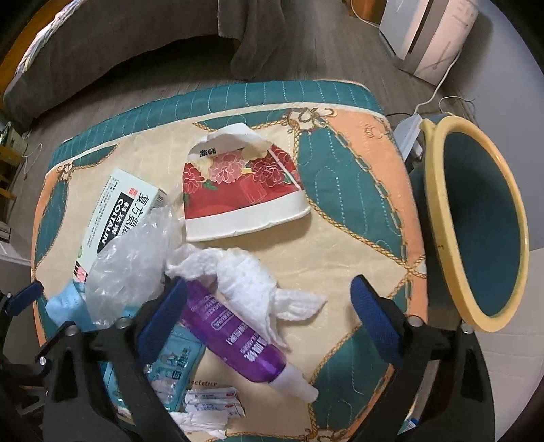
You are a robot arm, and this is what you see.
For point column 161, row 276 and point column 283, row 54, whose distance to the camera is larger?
Point column 283, row 54.
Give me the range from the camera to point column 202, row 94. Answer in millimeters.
About 190 mm.
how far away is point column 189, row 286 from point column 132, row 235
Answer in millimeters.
About 53 mm.
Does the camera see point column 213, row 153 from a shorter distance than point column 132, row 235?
Nope.
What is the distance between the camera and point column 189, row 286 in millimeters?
About 133 mm.
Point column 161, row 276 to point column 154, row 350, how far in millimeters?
About 71 mm.
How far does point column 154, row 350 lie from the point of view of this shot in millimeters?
About 65 mm.
